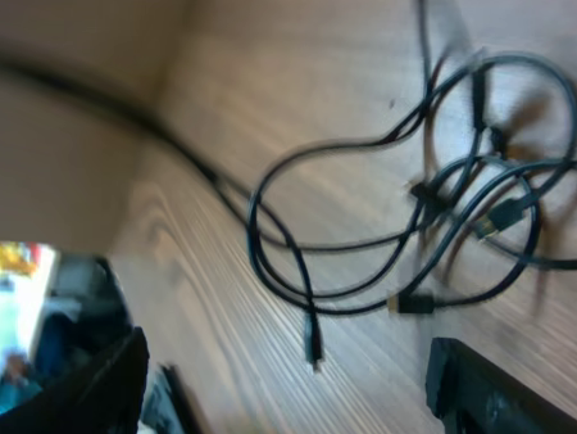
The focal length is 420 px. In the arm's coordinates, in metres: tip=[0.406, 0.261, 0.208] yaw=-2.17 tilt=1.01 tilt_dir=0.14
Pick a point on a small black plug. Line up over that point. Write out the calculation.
Small black plug: pixel (504, 216)
Spot straight below the gripper: (568, 329)
Error right in the picture ~ -0.029 m
Error up in the picture ~ 0.071 m
Picture right, in the arm's axes = (cos(yaw), sin(yaw)) = (cos(-2.17), sin(-2.17)) = (-0.564, -0.826)
Picture up, in the arm's axes = (-sin(yaw), cos(yaw)) = (0.826, -0.564)
Move = error right * picture right + error up * picture up = -0.029 * (-0.564, -0.826) + 0.071 * (0.826, -0.564) = (0.075, -0.016) m
New position = tip + move = (0.406, 0.261) + (0.075, -0.016) = (0.481, 0.245) m
Distance to move = sqrt(0.075**2 + (-0.016)**2) = 0.077 m
Already lined up (within 0.02 m)? 0.077 >= 0.02, so no
